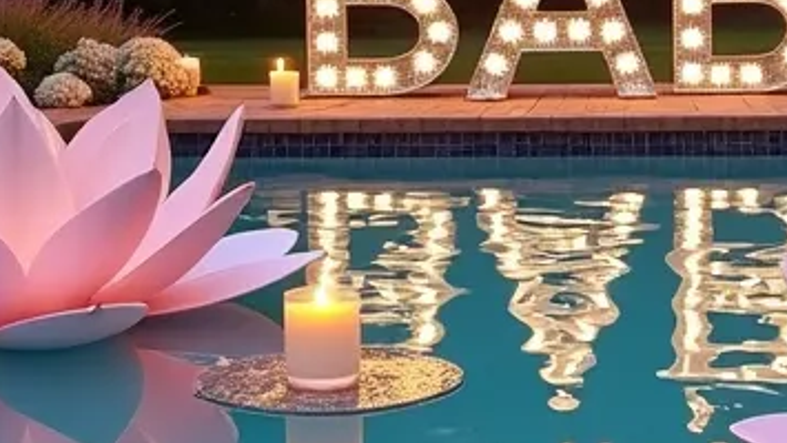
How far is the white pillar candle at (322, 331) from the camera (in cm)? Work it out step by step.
Endpoints: (322, 283), (322, 392)
True span ≈ 27.5 cm
Span in the image = 392 - 283 = 109 px
Focal length ≈ 1710 px
Distance = focal length * true span / span in the image = 1710 * 27.5 / 109 = 431.4 cm
